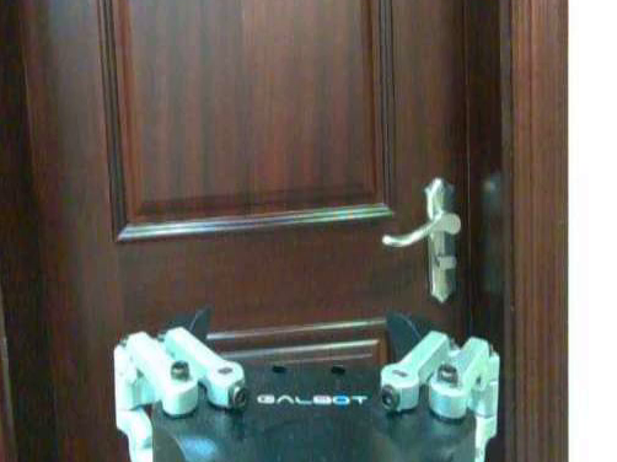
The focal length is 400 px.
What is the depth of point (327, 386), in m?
0.134
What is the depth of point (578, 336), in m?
0.538
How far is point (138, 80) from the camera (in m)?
0.612
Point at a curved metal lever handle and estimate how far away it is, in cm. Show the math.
Location: (448, 223)
Endpoints: (382, 239), (460, 221)
Apparent span = √((460 - 382)² + (239 - 221)²) = 80 px
Actual span ≈ 11.4 cm
Distance from the camera = focal length · actual span / apparent span = 400 · 11.4 / 80 = 57.0 cm
